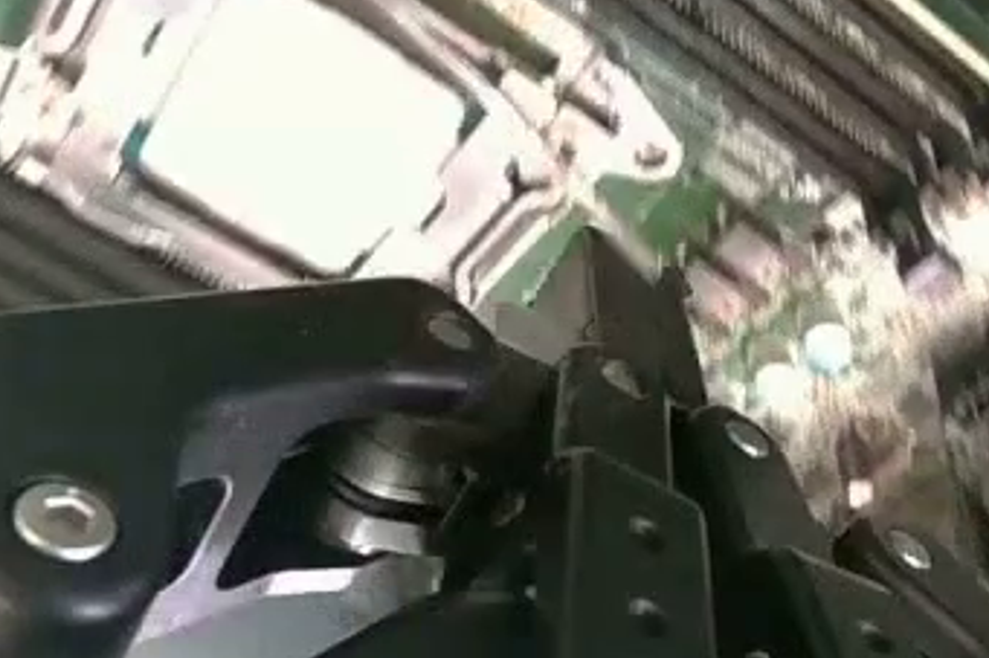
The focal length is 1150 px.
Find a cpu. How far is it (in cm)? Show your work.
Location: (305, 123)
Opposite edges: (186, 60), (430, 206)
Size in pixels = √((430 - 186)² + (206 - 60)²) = 284 px
Actual size ≈ 4.4 cm
Depth = focal length × actual size / size in pixels = 1150 × 4.4 / 284 = 17.8 cm
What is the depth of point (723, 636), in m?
0.106
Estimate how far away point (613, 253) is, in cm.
15.3
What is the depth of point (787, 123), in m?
0.177
